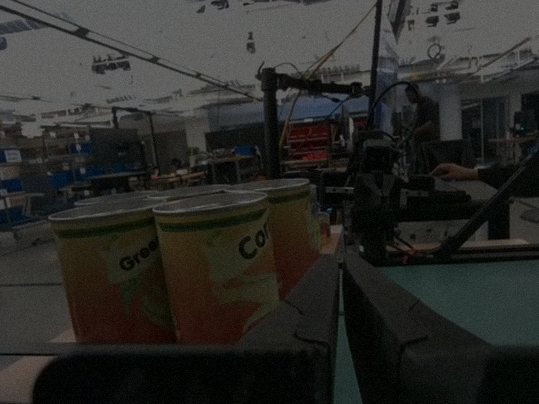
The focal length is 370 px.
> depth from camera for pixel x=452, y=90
4.73 m.
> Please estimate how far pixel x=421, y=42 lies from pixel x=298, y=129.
2.14 m.
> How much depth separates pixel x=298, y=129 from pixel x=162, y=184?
0.65 m.
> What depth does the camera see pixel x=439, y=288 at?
0.61 m.
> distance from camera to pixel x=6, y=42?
5.05 m.
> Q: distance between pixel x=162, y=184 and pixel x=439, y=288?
4.56 m.
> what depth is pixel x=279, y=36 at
4.62 m.
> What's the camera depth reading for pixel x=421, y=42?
4.64 m.
